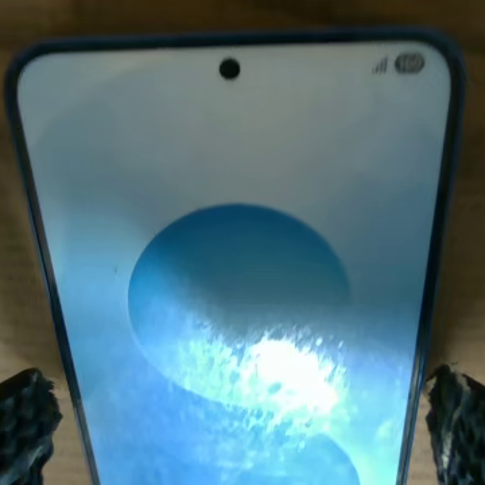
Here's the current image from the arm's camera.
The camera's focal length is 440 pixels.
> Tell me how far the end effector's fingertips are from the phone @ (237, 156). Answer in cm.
5.2cm
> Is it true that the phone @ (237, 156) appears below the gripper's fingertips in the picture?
no
